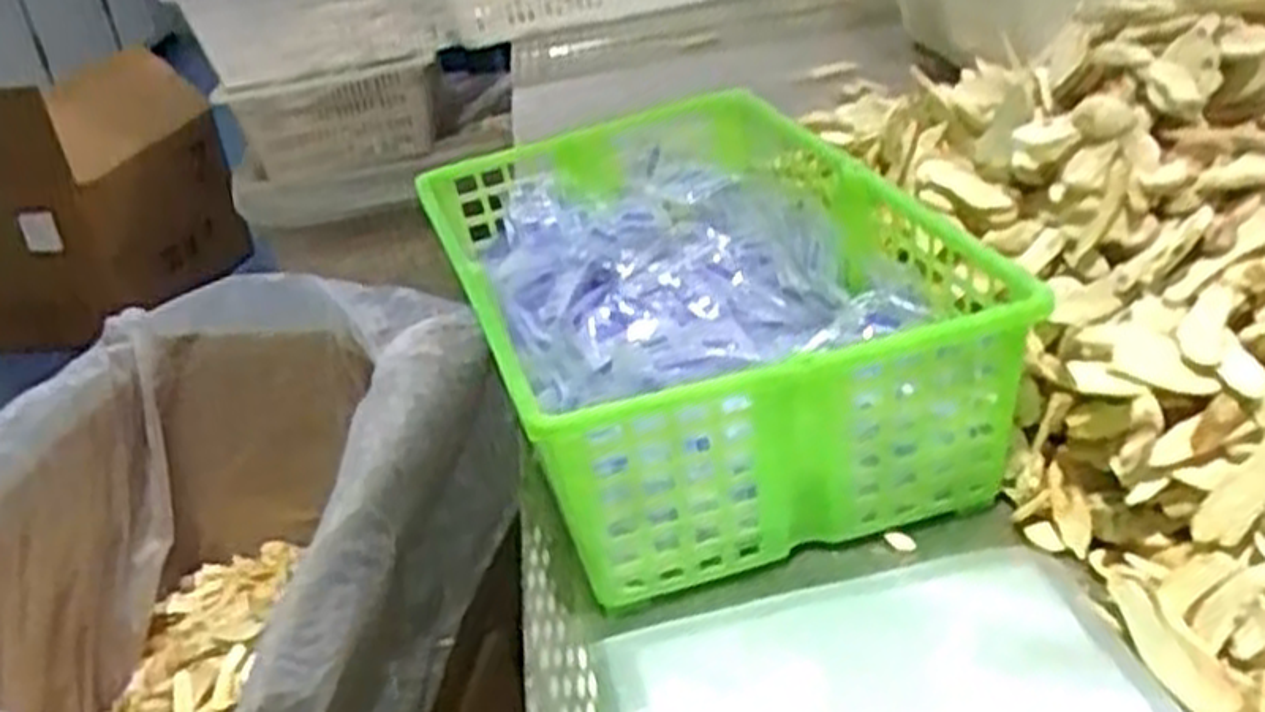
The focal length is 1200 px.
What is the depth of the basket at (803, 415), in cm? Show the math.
Edge pixels: (527, 439), (1051, 291)
True size ~ 28.2 cm
Apparent size = sqrt((1051 - 527)**2 + (439 - 291)**2) = 544 px
Depth = focal length * true size / apparent size = 1200 * 28.2 / 544 = 62.2 cm
